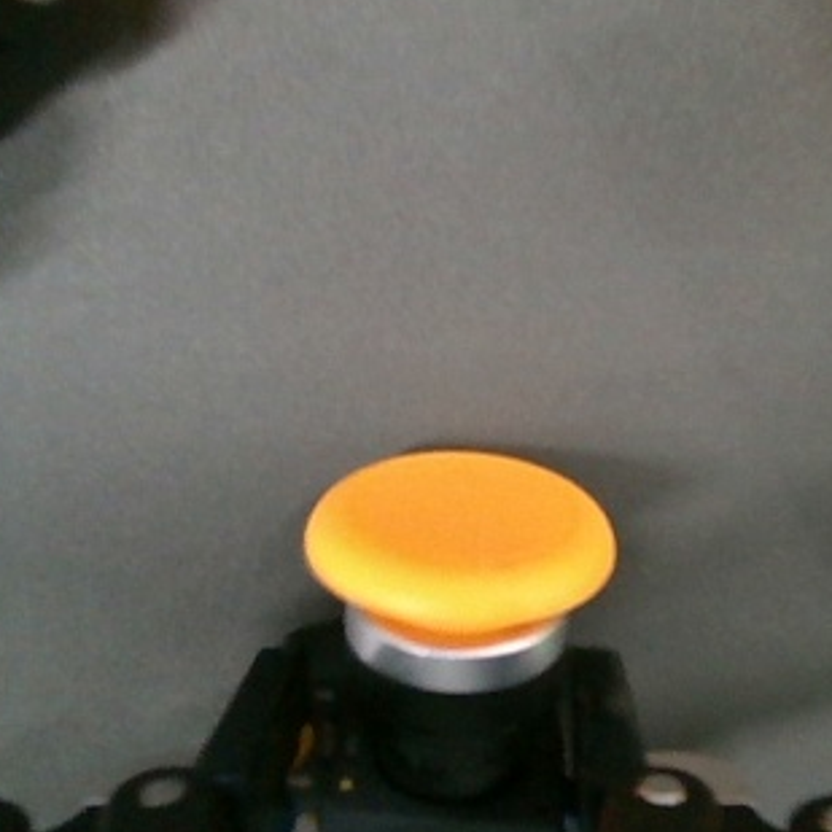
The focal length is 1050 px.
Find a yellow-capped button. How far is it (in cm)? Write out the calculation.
Pixel: (456, 542)
Opposite edges: (305, 549), (617, 549)
Size in the image = 617 - 305 = 312 px
Actual size: about 4.0 cm
Distance = focal length * actual size / size in the image = 1050 * 4.0 / 312 = 13.5 cm
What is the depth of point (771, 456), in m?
0.152
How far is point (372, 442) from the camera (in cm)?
15.0
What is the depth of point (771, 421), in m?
0.151
